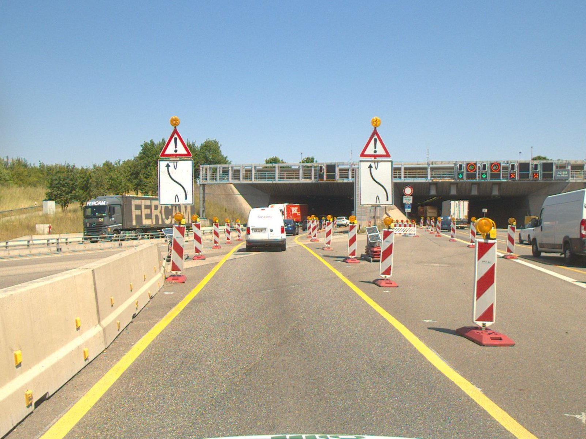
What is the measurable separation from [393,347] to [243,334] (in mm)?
1941

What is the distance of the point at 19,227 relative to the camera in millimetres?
56447

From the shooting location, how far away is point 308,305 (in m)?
10.5

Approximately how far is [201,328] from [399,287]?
6.44 meters

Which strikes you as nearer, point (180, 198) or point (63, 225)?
point (180, 198)

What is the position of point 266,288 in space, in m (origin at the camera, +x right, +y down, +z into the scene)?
(-0.59, 1.45, 13.06)

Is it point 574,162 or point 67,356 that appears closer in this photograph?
point 67,356

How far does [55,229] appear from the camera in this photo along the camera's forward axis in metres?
60.1

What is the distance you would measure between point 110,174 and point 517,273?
6974 cm

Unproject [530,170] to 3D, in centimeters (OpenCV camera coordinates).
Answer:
(3151, -622, 7887)

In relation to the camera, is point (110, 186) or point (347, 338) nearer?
point (347, 338)

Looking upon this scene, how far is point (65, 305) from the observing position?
5.58 m

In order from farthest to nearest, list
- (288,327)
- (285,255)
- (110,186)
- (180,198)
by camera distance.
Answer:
(110,186) > (285,255) > (180,198) > (288,327)

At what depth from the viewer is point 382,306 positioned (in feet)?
34.6

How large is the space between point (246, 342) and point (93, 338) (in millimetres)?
1953

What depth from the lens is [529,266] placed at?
1968 centimetres

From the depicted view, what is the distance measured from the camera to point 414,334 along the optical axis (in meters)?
8.09

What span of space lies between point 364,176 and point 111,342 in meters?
15.7

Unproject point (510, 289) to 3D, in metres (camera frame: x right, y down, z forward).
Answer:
(4.88, 1.50, 13.37)

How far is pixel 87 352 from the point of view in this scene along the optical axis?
19.6 feet

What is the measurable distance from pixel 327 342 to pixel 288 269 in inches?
399

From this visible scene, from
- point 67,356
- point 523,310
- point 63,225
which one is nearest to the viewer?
point 67,356

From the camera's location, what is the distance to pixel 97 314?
660 cm
